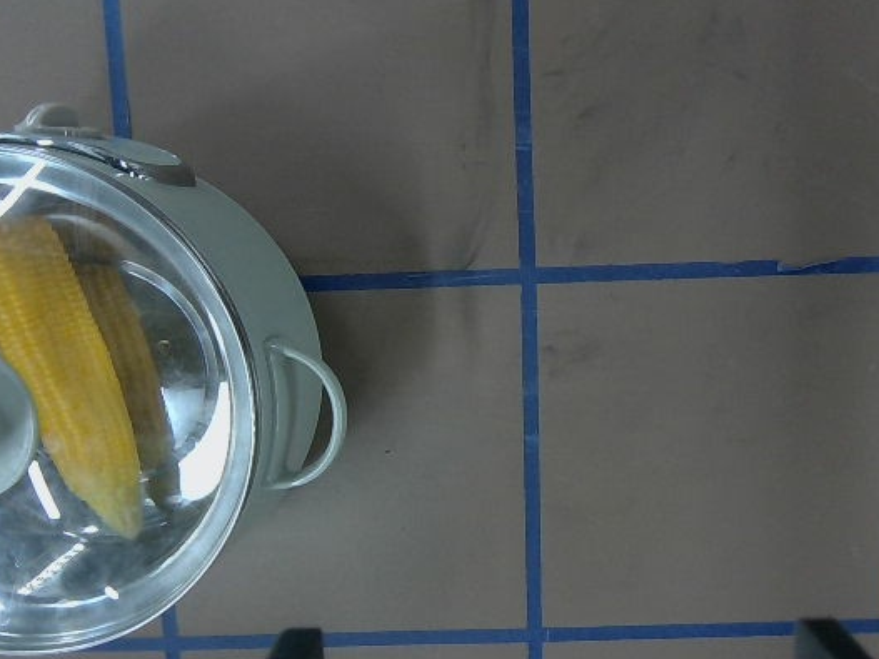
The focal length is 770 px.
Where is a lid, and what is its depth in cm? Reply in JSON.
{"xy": [109, 391], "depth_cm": 41.1}
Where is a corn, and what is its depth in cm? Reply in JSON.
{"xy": [15, 262], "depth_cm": 38.4}
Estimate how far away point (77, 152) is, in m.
0.355
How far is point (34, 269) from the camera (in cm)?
38.9
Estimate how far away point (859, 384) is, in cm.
48.3
